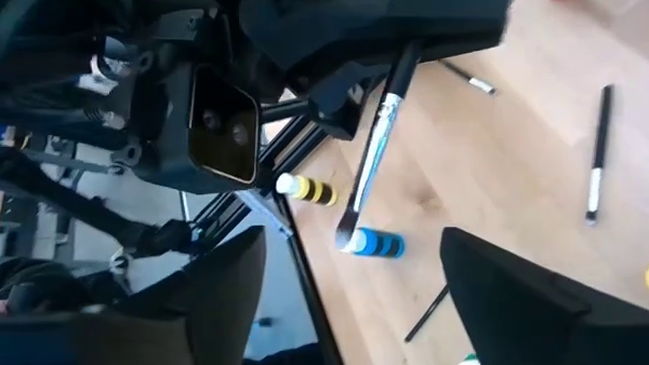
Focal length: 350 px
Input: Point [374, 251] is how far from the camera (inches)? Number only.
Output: 16.2
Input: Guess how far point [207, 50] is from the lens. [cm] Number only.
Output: 13.7
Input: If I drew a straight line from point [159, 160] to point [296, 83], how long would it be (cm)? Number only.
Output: 6.9
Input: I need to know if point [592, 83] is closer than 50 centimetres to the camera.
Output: yep
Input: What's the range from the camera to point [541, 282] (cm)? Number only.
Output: 7.0
